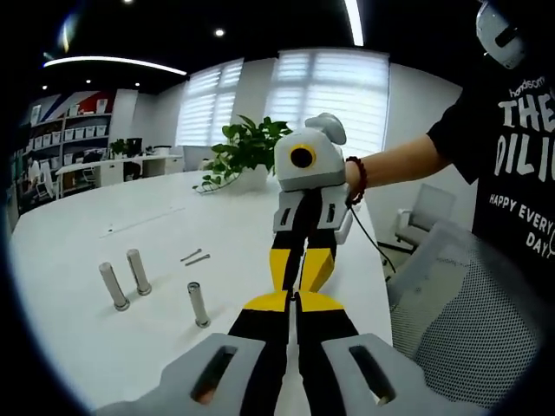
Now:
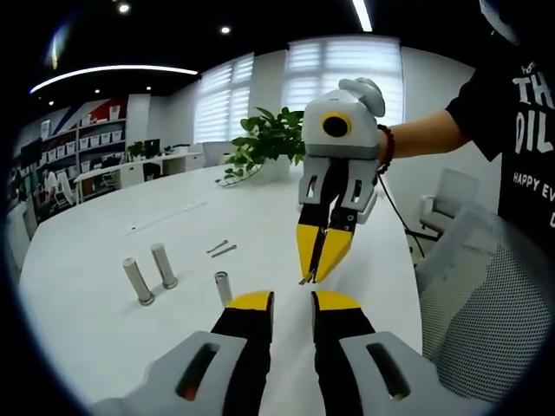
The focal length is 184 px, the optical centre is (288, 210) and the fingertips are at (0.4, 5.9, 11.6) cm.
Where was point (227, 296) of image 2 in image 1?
[199, 306]
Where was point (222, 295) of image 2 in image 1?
[194, 304]
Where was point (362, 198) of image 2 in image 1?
[337, 219]
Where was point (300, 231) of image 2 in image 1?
[273, 254]
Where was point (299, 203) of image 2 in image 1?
[273, 231]
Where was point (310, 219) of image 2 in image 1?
[283, 244]
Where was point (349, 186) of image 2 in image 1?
[324, 211]
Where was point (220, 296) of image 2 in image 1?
[193, 306]
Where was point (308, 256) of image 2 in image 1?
[280, 277]
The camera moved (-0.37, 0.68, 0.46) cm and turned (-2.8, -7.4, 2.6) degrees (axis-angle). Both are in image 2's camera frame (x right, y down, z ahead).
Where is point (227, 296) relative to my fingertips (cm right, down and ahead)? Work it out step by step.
Match in image 1: (199, 306)
Lens distortion: too large to triangulate
Depth ≈ 16.9 cm
Right of the camera ≈ -6.4 cm
Down from the camera ≈ 9.1 cm
Offset = (right, down, depth) - fingertips = (-6.4, 9.1, 16.9) - (0.4, 5.9, 11.6) = (-6.8, 3.2, 5.3) cm
Would the fingertips close on that exact spot? no
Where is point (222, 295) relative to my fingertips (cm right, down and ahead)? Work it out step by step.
Match in image 1: (194, 304)
Lens distortion: too large to triangulate
Depth ≈ 16.7 cm
Right of the camera ≈ -6.9 cm
Down from the camera ≈ 8.8 cm
Offset = (right, down, depth) - fingertips = (-6.9, 8.8, 16.7) - (0.4, 5.9, 11.6) = (-7.3, 2.9, 5.1) cm
Would the fingertips close on that exact spot? no
